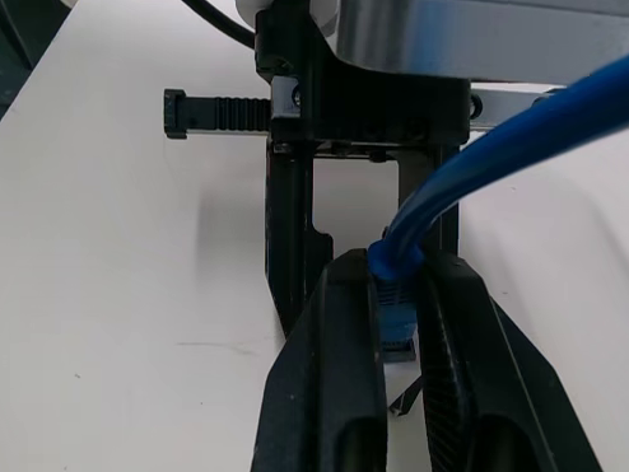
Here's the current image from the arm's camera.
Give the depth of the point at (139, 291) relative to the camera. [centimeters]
Maybe 14.6 centimeters.
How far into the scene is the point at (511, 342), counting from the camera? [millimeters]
68 millimeters or so.
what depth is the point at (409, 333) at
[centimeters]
I'd estimate 10.4 centimeters.
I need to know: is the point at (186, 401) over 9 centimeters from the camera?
Yep.
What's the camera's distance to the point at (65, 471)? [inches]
4.6 inches from the camera.
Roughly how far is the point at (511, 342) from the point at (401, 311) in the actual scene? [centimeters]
Somewhere around 2.9 centimeters.
